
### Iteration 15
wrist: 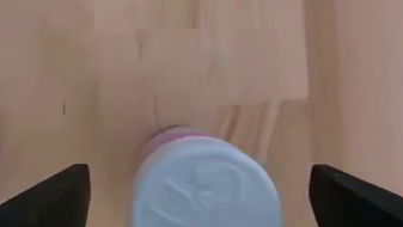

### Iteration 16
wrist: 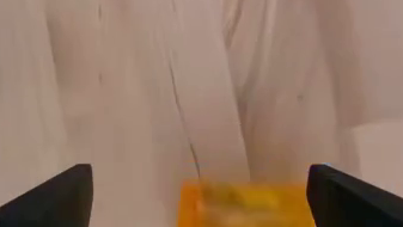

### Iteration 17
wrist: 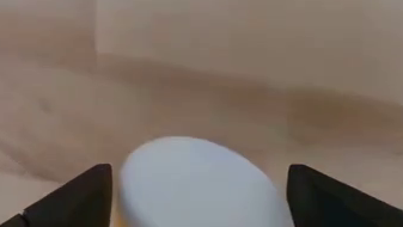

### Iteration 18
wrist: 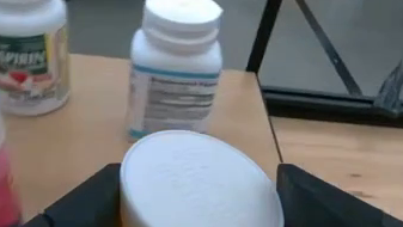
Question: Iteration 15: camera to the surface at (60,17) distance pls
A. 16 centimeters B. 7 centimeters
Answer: A.

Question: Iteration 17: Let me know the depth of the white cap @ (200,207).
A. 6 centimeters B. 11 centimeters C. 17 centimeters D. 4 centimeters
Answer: B.

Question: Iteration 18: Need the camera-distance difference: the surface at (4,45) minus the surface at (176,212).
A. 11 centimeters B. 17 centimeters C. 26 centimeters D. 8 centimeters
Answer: A.

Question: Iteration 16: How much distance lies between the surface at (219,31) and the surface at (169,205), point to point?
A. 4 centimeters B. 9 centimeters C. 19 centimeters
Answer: B.

